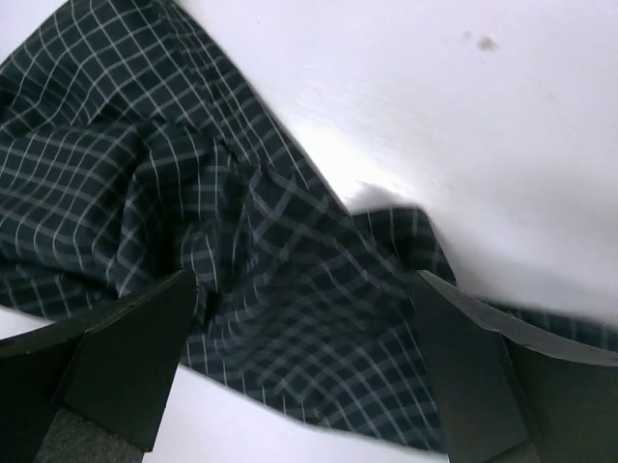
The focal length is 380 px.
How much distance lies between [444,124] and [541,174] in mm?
69

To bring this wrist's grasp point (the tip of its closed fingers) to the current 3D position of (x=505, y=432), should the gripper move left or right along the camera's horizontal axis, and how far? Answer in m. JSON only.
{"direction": "right", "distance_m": 0.044}

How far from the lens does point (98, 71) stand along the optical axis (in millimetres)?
310

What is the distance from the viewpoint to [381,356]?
0.27m

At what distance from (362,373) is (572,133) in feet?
0.70

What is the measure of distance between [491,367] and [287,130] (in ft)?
0.81

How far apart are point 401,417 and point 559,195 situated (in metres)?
0.18

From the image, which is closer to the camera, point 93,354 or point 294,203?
point 93,354

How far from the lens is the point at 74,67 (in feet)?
1.03

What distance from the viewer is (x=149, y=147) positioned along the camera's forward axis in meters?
0.29

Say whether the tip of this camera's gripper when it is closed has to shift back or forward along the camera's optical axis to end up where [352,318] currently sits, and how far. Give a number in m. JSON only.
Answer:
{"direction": "forward", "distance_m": 0.113}

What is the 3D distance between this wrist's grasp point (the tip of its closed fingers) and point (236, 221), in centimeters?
14.2

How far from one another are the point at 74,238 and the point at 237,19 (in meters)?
0.21

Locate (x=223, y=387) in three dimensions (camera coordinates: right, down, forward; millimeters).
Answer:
(-82, 139, 329)

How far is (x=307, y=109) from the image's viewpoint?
0.29m

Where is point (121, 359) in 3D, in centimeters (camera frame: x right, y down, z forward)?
(-4.9, 3.3, 9.3)

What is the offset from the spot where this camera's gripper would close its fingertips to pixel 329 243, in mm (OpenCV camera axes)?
(13, -10, 79)

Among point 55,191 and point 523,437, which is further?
point 55,191

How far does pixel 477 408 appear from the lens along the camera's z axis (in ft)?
0.29

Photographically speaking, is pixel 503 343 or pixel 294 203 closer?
pixel 503 343

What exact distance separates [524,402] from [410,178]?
0.21 metres

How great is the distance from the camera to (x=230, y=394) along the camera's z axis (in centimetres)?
32.7

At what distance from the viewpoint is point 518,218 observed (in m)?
0.25

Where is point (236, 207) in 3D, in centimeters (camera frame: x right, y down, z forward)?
(-6.0, -1.5, 28.0)

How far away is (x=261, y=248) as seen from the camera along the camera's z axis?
0.22m
